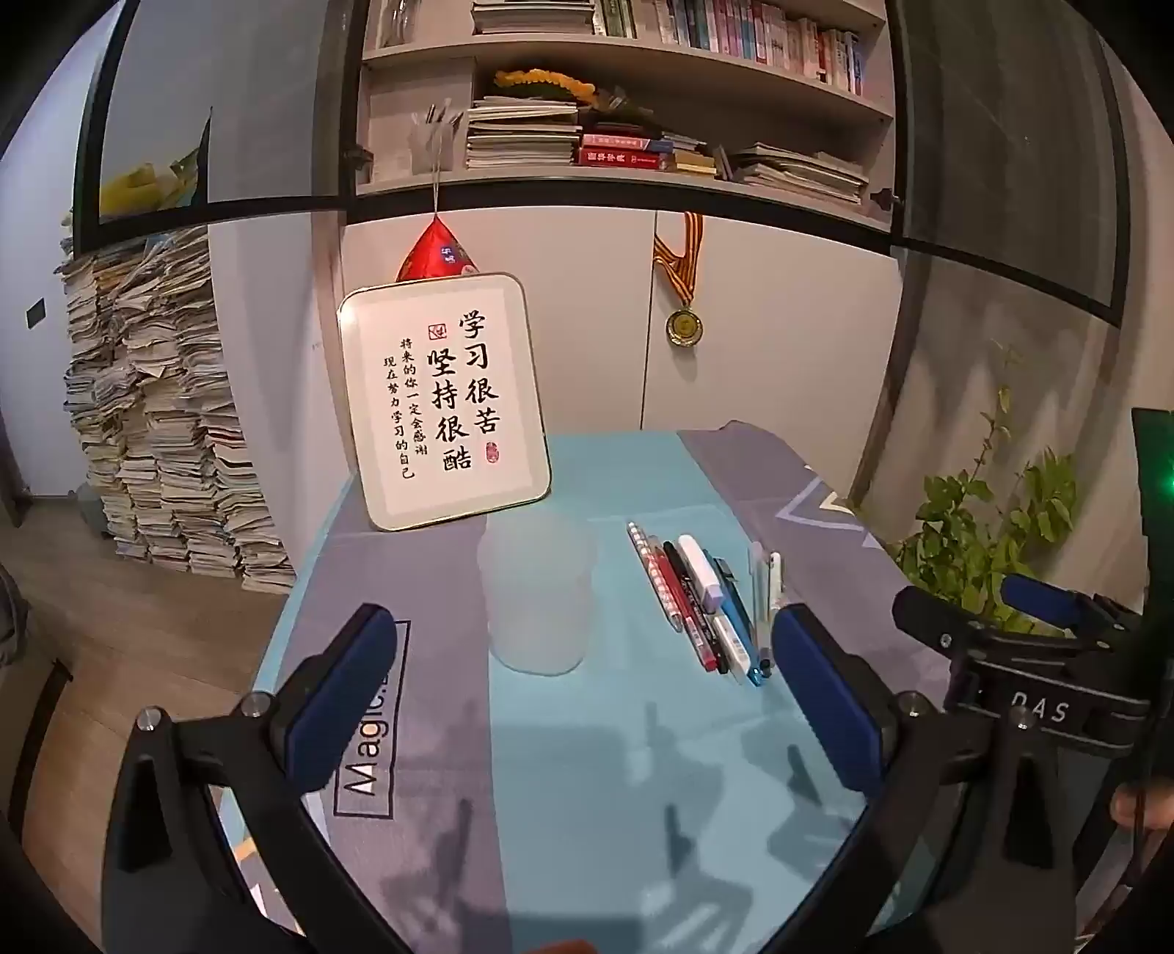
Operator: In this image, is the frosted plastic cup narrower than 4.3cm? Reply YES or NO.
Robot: NO
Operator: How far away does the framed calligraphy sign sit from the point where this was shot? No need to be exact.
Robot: 42cm
